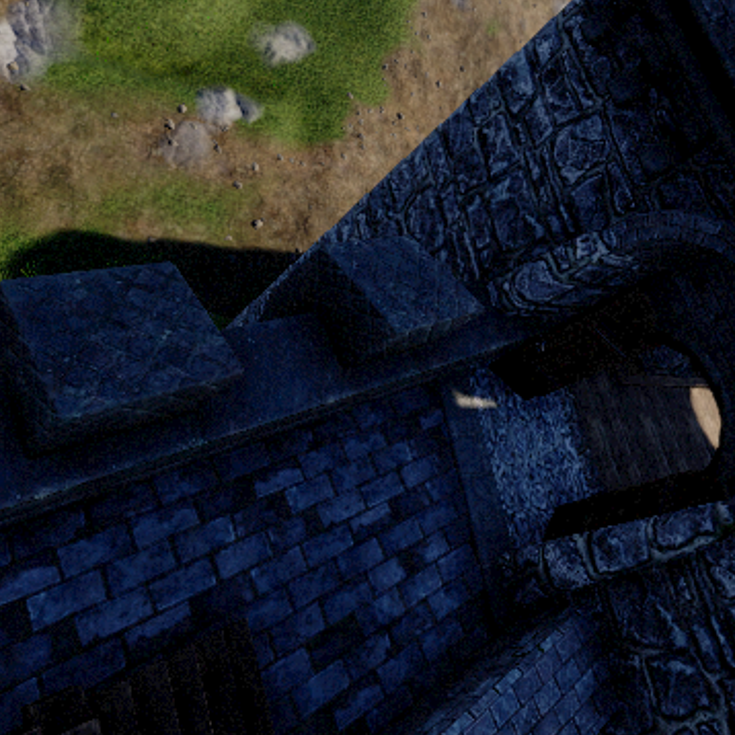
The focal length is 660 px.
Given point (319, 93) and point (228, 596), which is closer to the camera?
point (228, 596)

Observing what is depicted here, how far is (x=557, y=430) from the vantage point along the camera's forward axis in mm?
10179

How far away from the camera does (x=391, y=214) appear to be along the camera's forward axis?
10.9m

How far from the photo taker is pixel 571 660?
24.1ft

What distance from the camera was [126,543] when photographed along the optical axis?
6.19m

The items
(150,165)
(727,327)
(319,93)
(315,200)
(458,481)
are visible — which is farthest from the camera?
(319,93)

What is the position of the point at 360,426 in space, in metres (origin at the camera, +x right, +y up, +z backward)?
(-0.07, -0.64, -8.11)

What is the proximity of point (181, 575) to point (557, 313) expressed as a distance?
573 centimetres

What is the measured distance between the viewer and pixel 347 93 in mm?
25757

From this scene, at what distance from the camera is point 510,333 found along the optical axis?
871cm

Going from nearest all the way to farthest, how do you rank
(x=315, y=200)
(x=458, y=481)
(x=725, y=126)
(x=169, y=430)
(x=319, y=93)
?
1. (x=169, y=430)
2. (x=725, y=126)
3. (x=458, y=481)
4. (x=315, y=200)
5. (x=319, y=93)

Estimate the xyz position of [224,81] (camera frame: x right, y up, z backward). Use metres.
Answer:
(-5.43, 10.97, -23.75)

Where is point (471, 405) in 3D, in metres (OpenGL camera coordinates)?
(1.45, -0.46, -9.27)

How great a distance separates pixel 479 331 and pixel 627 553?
294cm

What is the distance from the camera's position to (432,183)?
32.9ft

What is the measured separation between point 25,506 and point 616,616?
5.96 m

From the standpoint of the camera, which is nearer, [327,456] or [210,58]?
[327,456]

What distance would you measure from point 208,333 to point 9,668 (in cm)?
292

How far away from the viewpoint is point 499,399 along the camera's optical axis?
967 centimetres

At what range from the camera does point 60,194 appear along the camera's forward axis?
60.3 ft

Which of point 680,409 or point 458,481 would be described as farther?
point 680,409

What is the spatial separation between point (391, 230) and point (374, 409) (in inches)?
149

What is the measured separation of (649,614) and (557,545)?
115 cm
